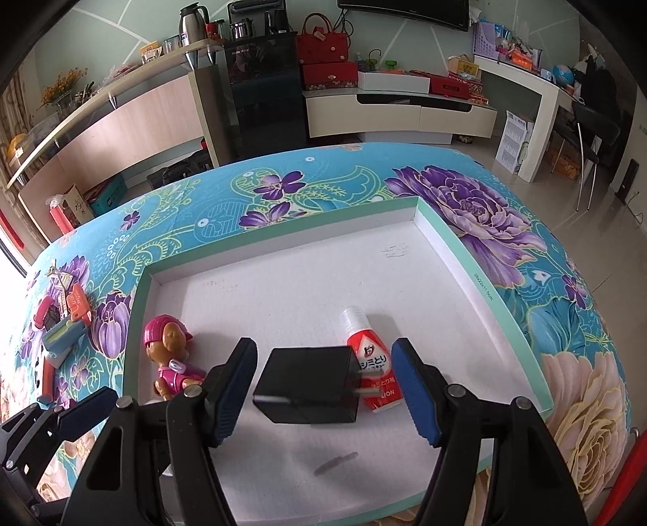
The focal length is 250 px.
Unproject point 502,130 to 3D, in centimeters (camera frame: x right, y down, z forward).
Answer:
(142.3, -116.8, 131.2)

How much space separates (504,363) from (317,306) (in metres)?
0.163

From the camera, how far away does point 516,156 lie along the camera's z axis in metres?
1.081

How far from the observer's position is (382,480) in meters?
0.115

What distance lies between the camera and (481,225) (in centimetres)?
24.3

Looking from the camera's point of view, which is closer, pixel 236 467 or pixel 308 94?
pixel 236 467

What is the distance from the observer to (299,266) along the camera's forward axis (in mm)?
225

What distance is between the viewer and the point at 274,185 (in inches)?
12.13

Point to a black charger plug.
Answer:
(307, 384)

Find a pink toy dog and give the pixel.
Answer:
(170, 356)

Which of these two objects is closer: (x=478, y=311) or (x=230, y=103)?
(x=478, y=311)

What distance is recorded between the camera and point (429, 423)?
0.063 m

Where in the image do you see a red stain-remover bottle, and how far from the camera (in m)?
(372, 364), 0.146 m

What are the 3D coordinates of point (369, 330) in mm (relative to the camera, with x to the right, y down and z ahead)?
(32, 36, 165)

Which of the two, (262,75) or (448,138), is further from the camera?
(448,138)

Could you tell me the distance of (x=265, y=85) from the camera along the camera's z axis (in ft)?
2.829

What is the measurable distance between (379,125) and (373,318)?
1339mm

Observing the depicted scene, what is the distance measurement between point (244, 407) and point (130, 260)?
0.819ft

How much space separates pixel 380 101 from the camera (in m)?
1.060

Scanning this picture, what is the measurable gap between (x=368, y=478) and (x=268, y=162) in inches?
15.62
